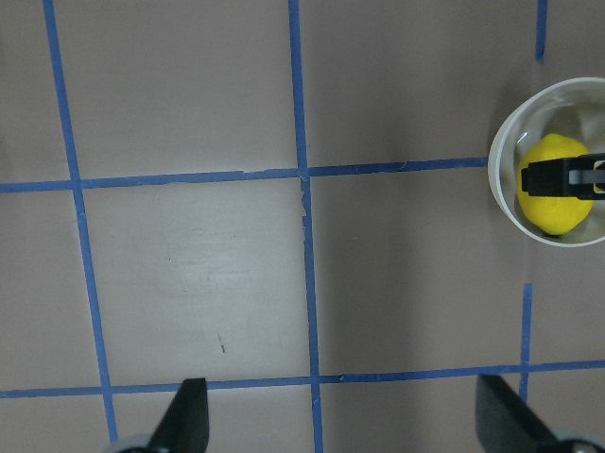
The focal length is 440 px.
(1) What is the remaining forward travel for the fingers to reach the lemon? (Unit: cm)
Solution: 26.0 centimeters.
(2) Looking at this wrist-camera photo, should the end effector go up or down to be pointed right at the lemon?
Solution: Up.
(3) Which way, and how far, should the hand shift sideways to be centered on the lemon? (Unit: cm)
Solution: Right 22.1 centimeters.
